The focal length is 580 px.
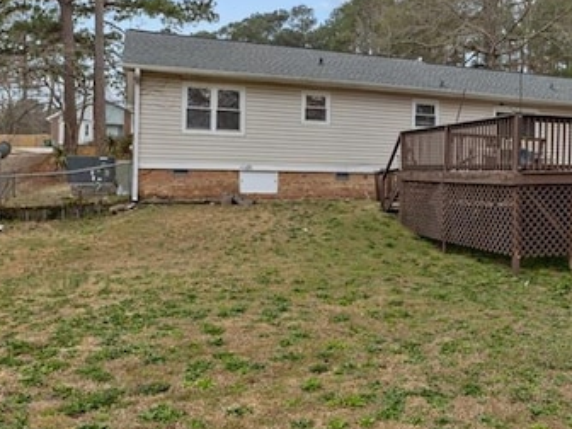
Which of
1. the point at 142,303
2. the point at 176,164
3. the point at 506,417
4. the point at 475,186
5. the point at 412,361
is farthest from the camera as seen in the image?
the point at 176,164

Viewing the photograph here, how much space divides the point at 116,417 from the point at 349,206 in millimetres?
9844

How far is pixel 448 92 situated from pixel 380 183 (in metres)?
3.66

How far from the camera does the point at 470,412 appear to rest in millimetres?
3458

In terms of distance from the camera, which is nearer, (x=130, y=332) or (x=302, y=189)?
(x=130, y=332)

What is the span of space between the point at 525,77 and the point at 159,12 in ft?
39.7

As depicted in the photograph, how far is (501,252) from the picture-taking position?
7.93m

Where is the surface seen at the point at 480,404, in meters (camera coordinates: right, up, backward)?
(1.23, -1.20, -3.56)

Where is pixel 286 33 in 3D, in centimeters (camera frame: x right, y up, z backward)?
(18, 1247, -3988)

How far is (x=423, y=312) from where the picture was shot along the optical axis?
5.84m

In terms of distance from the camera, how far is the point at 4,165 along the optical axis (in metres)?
26.1

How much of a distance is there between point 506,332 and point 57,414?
3.54 metres

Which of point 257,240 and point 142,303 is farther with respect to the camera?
point 257,240

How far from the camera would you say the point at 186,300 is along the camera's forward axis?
21.2 feet

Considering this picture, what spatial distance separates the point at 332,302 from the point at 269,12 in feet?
129

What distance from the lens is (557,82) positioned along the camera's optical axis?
1784 centimetres

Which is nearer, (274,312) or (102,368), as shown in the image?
(102,368)

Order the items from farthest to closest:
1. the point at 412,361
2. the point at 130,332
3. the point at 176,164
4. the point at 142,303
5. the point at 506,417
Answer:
the point at 176,164 > the point at 142,303 > the point at 130,332 > the point at 412,361 > the point at 506,417

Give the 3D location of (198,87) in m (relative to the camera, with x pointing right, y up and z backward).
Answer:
(-1.90, 2.87, -13.46)

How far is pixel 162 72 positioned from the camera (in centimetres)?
1299

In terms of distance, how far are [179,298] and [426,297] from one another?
106 inches

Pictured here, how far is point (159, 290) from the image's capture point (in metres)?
6.98

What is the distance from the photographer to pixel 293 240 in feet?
32.2
